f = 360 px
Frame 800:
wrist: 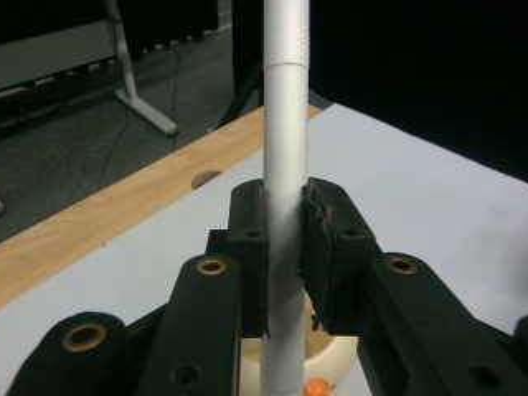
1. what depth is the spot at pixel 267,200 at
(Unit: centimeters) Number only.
8.9
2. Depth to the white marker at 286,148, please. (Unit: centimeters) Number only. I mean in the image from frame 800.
8.6
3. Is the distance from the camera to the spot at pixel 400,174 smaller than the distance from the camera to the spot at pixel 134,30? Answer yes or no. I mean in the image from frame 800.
yes
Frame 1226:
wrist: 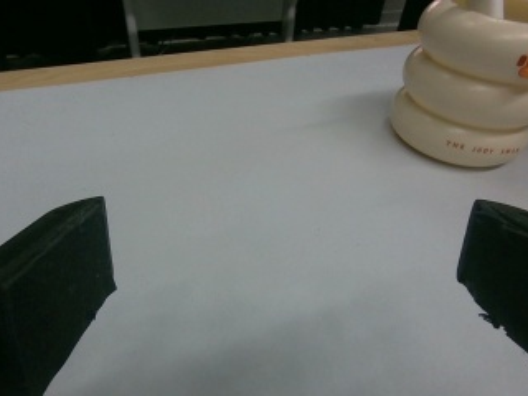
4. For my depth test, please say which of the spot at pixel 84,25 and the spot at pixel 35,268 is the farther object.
spot at pixel 84,25
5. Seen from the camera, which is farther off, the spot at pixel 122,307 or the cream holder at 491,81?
cream holder at 491,81
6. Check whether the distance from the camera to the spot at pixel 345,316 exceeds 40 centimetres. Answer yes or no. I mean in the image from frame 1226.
no
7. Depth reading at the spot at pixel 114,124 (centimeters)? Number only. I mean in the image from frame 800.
164.0
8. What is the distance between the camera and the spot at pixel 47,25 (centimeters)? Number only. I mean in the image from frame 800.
148.3
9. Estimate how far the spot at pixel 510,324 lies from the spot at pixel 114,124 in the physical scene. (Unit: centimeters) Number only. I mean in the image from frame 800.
167.2
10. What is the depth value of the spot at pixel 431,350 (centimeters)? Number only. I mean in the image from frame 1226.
16.4
